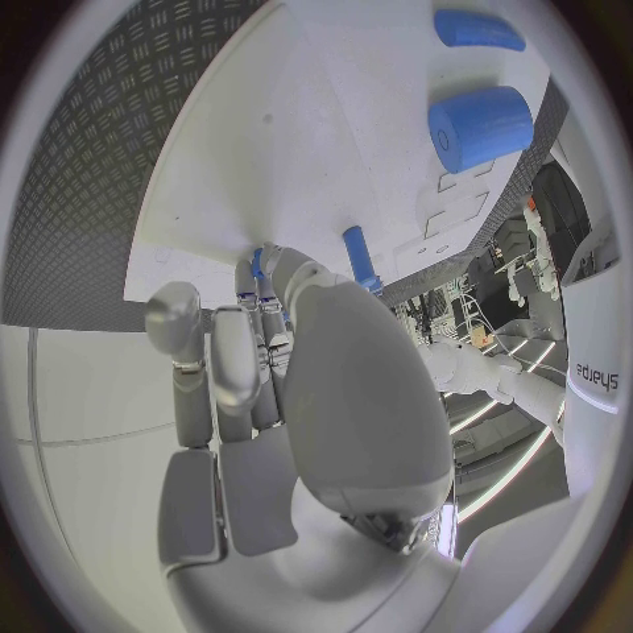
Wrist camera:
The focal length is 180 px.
Depth of the spot at (426, 310) from the viewer?
Answer: 769mm.
